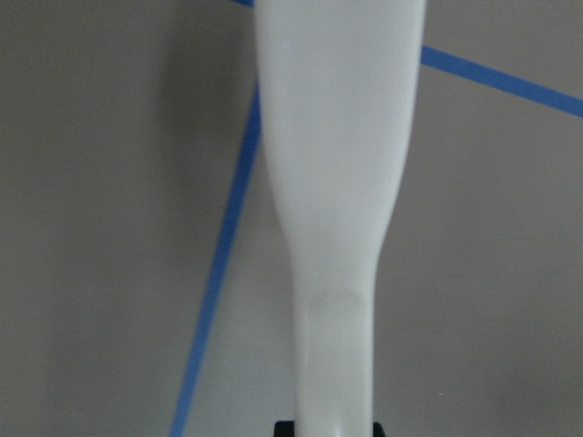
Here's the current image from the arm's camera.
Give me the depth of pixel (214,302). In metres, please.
0.297 m.
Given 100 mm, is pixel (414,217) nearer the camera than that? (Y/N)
N.
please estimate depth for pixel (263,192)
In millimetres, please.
274 mm.
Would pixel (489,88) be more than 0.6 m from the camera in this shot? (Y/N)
N.
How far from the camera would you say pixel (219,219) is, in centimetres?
27.7 cm.
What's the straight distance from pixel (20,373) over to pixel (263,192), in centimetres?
22.0 cm.
